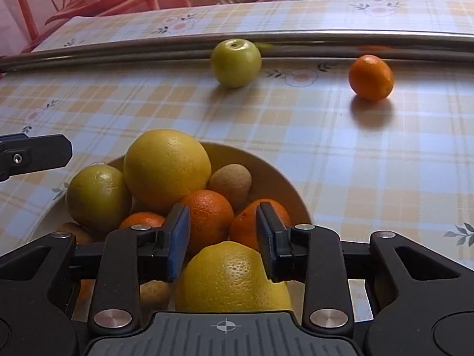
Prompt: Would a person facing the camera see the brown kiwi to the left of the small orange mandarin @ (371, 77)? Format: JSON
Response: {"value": "no"}

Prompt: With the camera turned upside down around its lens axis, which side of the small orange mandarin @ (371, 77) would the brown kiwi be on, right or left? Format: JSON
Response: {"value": "right"}

